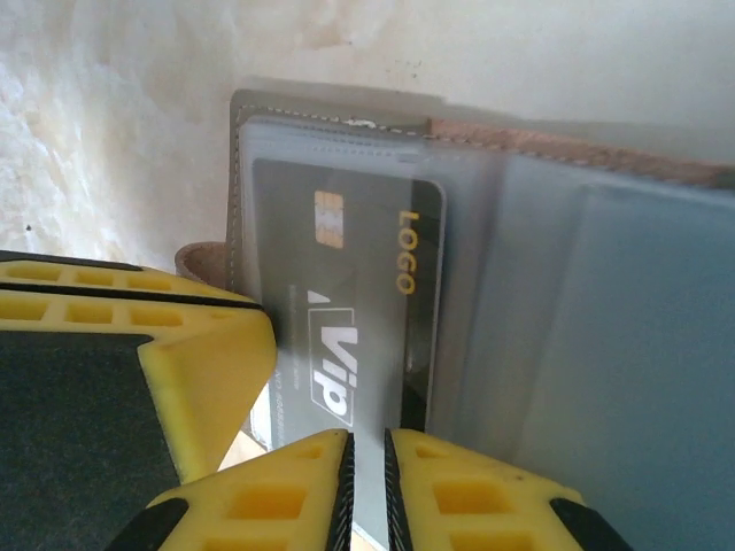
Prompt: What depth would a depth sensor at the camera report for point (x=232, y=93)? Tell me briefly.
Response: The distance from the camera to point (x=232, y=93) is 0.118 metres.

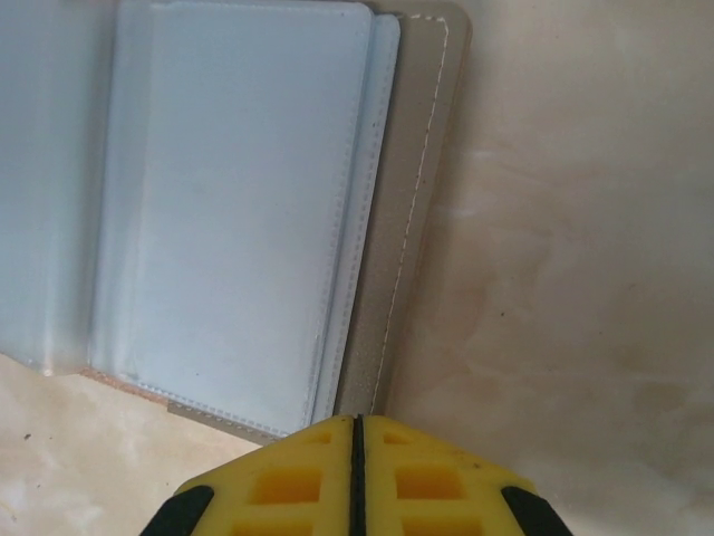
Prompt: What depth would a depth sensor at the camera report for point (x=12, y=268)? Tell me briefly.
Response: The distance from the camera to point (x=12, y=268) is 0.120 metres.

